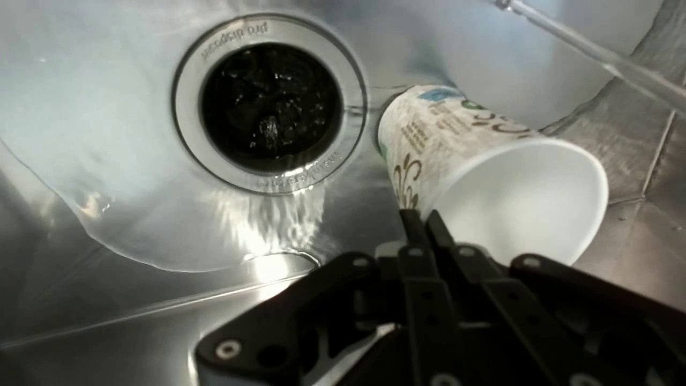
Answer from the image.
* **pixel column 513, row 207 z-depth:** 20 cm
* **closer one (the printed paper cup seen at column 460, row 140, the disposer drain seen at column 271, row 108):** the printed paper cup
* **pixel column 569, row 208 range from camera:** 18 cm
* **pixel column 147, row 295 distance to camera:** 31 cm
